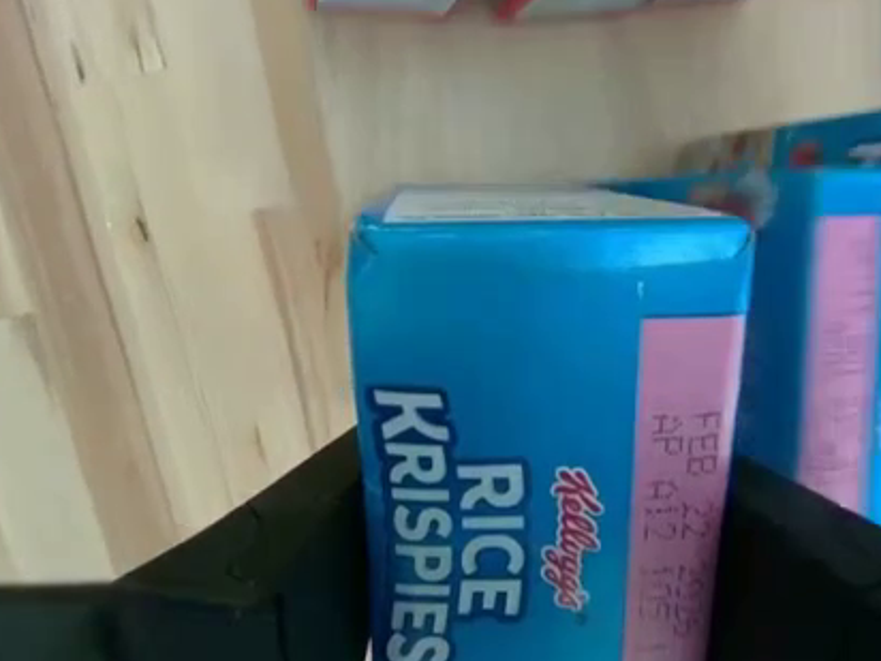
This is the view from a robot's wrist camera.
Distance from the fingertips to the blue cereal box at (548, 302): two inches.
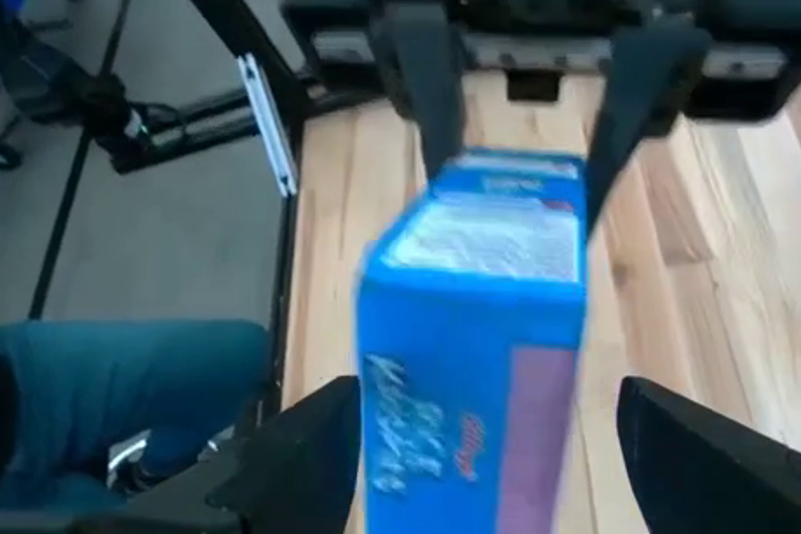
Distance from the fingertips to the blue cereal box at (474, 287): one inch.
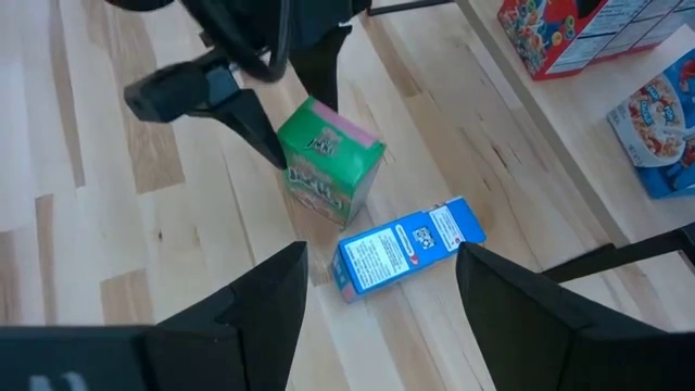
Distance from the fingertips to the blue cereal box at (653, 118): nine inches.
